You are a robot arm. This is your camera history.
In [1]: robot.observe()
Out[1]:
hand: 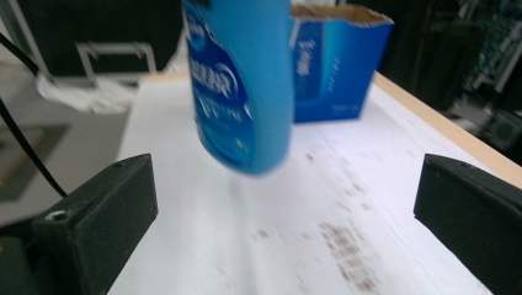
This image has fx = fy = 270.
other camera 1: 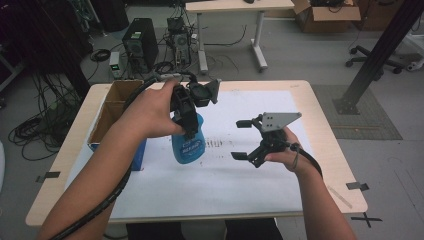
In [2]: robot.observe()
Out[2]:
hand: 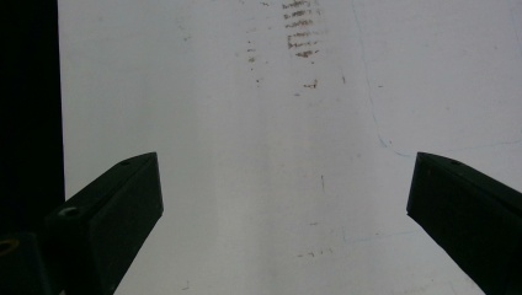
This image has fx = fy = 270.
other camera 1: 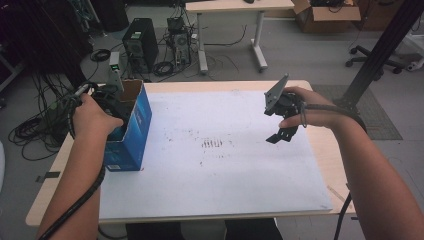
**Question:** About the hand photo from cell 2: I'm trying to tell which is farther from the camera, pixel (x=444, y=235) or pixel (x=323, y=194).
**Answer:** Pixel (x=323, y=194).

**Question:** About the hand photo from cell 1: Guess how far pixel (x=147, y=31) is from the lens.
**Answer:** 170 centimeters.

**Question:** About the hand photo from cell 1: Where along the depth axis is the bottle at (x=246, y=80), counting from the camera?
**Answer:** 15 centimeters.

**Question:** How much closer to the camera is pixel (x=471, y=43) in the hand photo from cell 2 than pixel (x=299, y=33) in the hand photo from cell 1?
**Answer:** 7 centimeters.

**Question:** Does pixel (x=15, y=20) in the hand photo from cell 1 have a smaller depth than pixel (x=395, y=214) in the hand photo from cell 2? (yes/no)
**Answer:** No.

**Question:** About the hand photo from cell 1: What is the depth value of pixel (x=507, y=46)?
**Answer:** 168 centimeters.

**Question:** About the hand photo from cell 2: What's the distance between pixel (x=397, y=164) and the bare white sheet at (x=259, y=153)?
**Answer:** 14 centimeters.

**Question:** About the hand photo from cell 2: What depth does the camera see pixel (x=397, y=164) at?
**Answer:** 26 centimeters.

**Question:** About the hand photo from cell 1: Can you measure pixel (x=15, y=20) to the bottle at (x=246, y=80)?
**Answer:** 218 centimeters.

